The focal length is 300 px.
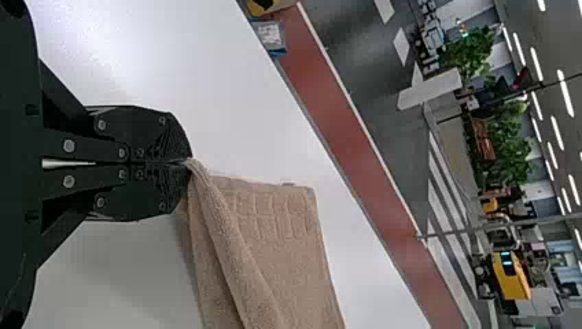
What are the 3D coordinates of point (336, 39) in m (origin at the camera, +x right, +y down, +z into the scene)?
(0.506, -1.375, 3.276)

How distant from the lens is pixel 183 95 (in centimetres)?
31.6

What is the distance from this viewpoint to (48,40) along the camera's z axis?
23.0 cm

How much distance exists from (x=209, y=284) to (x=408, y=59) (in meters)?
7.342

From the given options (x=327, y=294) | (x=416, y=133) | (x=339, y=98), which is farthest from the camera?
(x=416, y=133)

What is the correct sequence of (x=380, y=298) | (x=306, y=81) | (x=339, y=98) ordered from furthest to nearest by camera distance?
(x=339, y=98) > (x=306, y=81) > (x=380, y=298)

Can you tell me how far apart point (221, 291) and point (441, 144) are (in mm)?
7135

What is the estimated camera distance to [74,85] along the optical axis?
236mm

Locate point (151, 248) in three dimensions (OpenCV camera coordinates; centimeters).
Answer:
(-11.6, 7.1, 24.6)

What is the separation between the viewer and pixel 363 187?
265.1cm

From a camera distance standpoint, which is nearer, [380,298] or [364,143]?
[380,298]

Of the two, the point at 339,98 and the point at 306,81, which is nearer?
the point at 306,81

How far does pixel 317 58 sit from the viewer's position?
2707 mm

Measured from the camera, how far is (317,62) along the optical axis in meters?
2.679

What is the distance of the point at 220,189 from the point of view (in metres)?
0.308

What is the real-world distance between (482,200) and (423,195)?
4915 mm

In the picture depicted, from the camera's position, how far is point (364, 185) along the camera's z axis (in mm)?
2676

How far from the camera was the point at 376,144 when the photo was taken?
10.722 feet

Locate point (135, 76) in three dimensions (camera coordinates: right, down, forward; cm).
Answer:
(-14.8, -8.3, 28.0)

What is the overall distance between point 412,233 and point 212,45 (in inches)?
136.54

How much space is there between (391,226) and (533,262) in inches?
238.57

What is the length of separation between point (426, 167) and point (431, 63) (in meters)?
4.639

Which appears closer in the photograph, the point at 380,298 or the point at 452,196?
the point at 380,298
